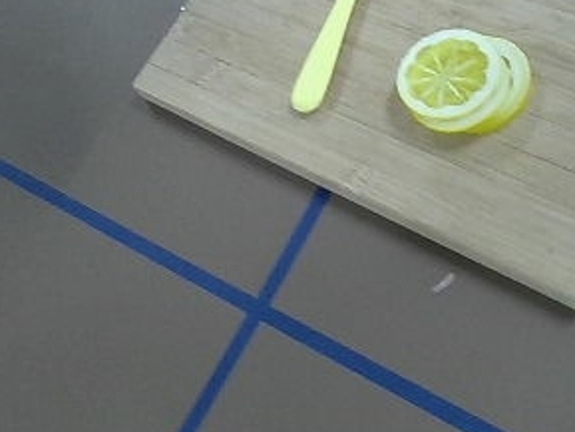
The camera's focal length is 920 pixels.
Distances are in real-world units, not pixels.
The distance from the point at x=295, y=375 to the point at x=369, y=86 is 17.6 centimeters.
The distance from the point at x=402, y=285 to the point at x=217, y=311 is 11.3 centimeters.
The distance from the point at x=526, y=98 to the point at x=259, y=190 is 17.0 centimeters.
